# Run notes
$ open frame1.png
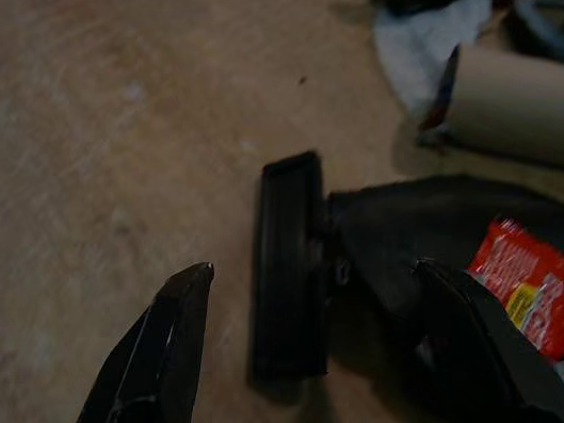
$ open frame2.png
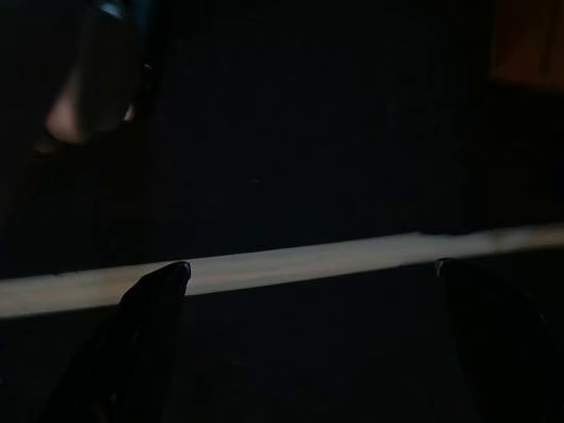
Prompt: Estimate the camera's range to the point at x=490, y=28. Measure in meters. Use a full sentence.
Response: The image puts the point at x=490, y=28 at a depth of 0.547 m.

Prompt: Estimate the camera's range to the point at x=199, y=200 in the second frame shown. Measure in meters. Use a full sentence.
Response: The depth of the point at x=199, y=200 in the second frame shown is 0.574 m.

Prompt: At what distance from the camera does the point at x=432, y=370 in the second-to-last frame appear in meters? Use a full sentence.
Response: The point at x=432, y=370 in the second-to-last frame has a depth from the camera of 0.110 m.

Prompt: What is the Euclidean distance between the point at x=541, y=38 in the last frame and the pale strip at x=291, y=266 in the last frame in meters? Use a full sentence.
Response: distance from the point at x=541, y=38 in the last frame to the pale strip at x=291, y=266 in the last frame is roughly 0.418 m

